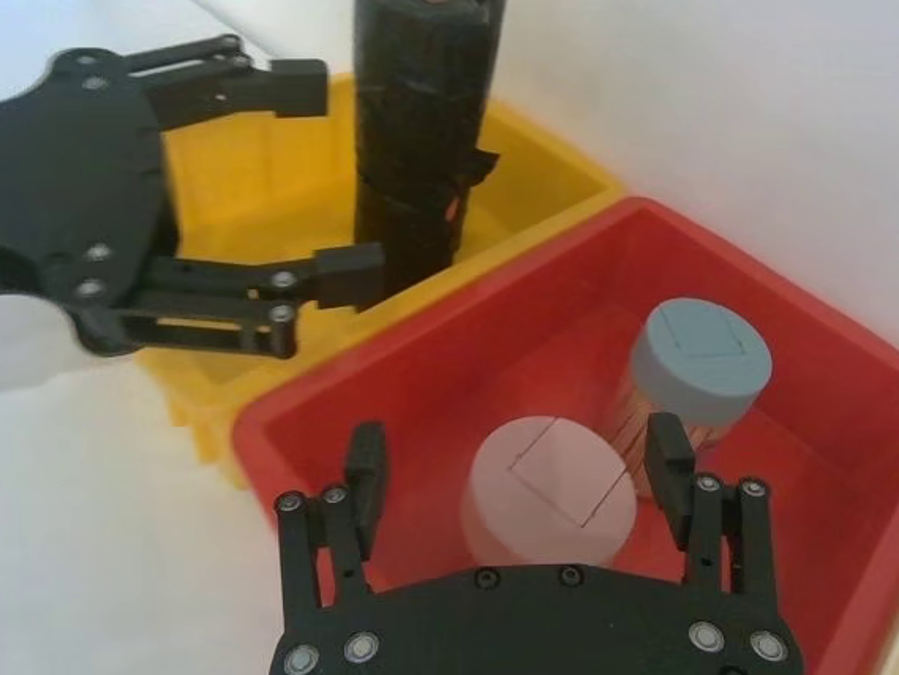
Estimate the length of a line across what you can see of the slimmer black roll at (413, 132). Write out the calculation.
True size ≈ 4.9 cm
Endpoints: (356, 132), (477, 132)
Size in pixels = 477 − 356 = 121 px
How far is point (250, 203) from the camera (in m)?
0.361
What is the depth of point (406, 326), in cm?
23.5
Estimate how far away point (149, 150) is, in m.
0.163
